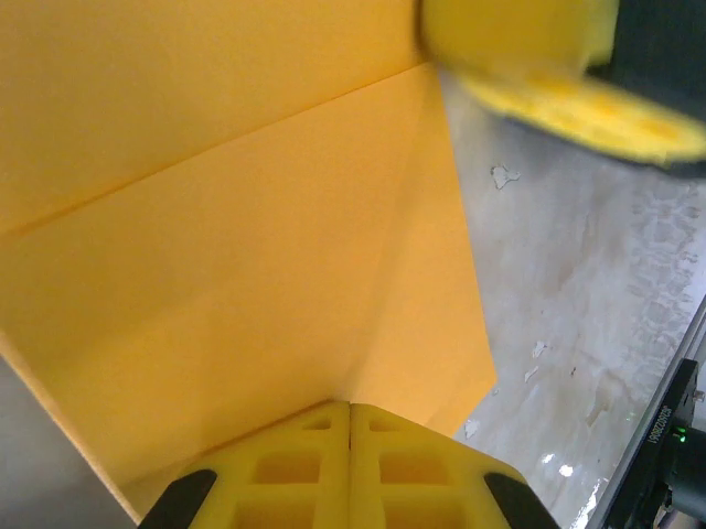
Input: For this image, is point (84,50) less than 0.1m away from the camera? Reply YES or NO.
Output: YES.
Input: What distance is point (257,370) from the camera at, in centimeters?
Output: Approximately 7.8cm.
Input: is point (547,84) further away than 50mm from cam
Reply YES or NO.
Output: YES.
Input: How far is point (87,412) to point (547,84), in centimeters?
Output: Approximately 9.6cm.
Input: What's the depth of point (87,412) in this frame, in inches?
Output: Approximately 2.4in.
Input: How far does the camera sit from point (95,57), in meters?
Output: Approximately 0.055m.
